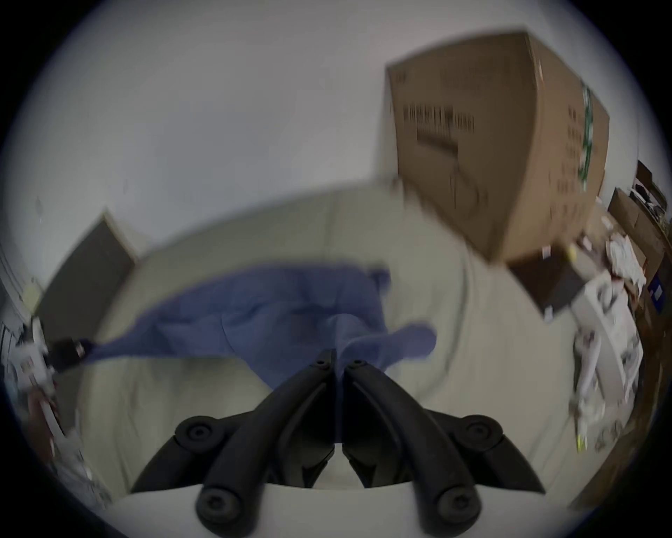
The scene depth at the spot at column 414, row 317 is 297mm.
The spot at column 359, row 126 has a depth from the camera of 625mm.
The spot at column 479, row 250 and the spot at column 466, row 354 sit about 255mm from each other.
In camera coordinates, the spot at column 498, row 225 has a depth of 299mm.
Comparing how far the spot at column 396, row 329 and the spot at column 479, row 250 are from the camera, the nearer is the spot at column 396, row 329.
In the comparison between the spot at column 466, row 354 and the spot at column 170, row 175, the closer to the camera is the spot at column 466, row 354.
A straight line from the spot at column 396, row 329 to the spot at column 414, row 317 would be 37mm long.
